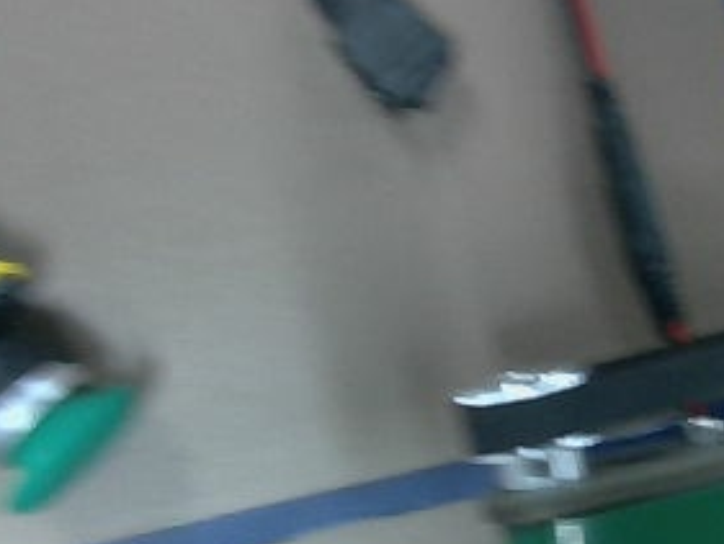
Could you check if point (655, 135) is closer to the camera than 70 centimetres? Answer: Yes
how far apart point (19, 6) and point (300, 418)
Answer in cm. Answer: 12.6 centimetres
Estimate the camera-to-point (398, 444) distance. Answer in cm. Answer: 31.3 centimetres
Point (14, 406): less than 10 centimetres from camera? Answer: No
